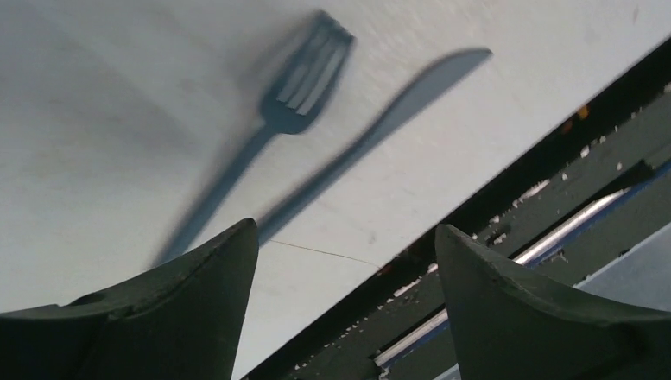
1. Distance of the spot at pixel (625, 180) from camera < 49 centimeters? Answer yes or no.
yes
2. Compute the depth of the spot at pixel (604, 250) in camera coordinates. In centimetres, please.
From where the picture was taken, the spot at pixel (604, 250) is about 26.2 centimeters away.
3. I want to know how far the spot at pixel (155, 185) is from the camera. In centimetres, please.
The spot at pixel (155, 185) sits 16.7 centimeters from the camera.
